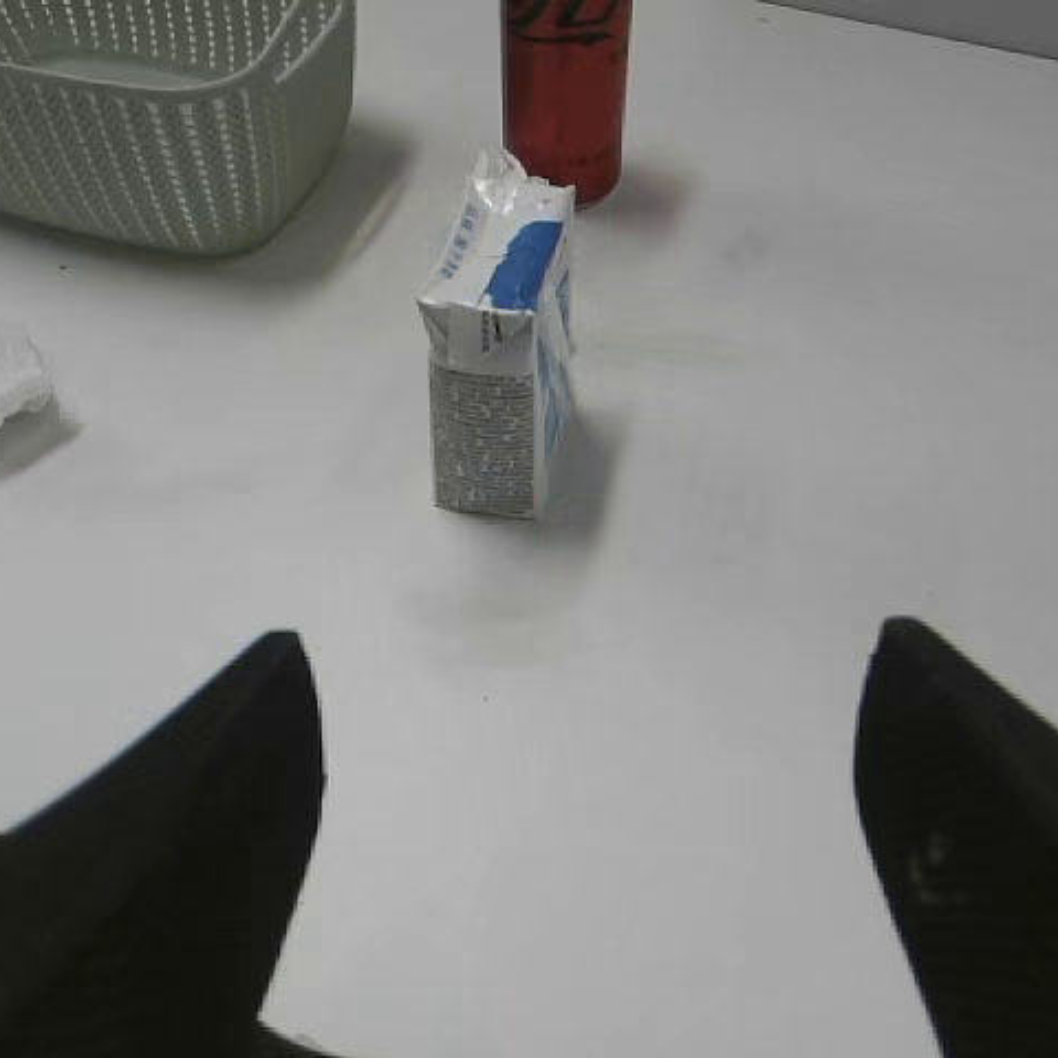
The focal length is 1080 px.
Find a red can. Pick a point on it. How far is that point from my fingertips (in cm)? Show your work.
Where the fingertips would meet: at (598, 715), depth ≈ 12.1 cm
Red can: at (563, 45), depth ≈ 43.6 cm
Forward = object depth − fingertip depth = 43.6 − 12.1 = 31.5 cm
Right of the fingertips ≈ -1.7 cm
Down from the fingertips ≈ -20.3 cm
Distance = √(forward² + right² + down²) = √(31.5² + (-1.7)² + (-20.3)²) = 37.5 cm
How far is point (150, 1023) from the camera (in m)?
0.08
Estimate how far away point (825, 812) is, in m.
0.33
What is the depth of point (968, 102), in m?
0.57
